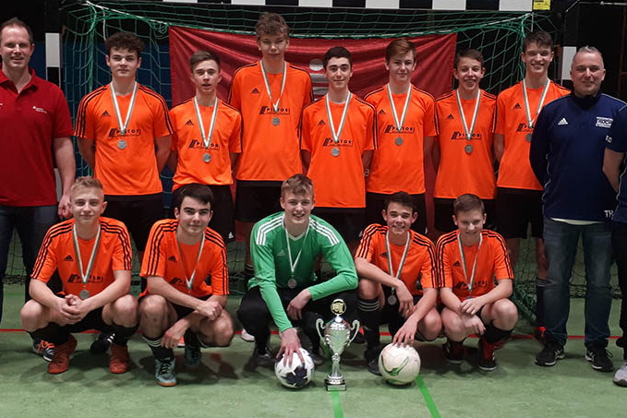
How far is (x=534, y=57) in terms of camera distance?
419 cm

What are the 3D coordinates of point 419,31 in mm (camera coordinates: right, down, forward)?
(978, -1634, 6524)

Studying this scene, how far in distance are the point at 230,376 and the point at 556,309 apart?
182cm

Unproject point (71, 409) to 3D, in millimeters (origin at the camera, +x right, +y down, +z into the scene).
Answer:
(-1094, 903, 3286)

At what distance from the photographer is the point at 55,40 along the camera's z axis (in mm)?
4871

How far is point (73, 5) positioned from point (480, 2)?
2946 mm

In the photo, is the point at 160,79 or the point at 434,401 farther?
the point at 160,79

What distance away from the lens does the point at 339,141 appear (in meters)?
4.29

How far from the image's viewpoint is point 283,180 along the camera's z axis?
173 inches

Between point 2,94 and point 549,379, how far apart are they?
3.22 metres

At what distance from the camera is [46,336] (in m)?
3.68

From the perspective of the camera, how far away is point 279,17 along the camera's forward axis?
4.31 m

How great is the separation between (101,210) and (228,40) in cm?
256

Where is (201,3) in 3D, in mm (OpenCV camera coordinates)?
(-777, -1432, 4905)

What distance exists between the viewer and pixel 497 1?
500 cm

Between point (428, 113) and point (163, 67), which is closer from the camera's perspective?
point (428, 113)

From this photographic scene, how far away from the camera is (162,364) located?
3.65 m

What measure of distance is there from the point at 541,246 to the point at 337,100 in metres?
1.63

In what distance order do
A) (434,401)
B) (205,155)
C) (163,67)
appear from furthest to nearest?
1. (163,67)
2. (205,155)
3. (434,401)

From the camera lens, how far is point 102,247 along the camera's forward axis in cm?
370

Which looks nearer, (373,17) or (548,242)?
(548,242)

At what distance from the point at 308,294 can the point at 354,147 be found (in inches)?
40.7

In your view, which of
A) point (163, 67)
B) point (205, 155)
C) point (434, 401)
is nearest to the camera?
point (434, 401)
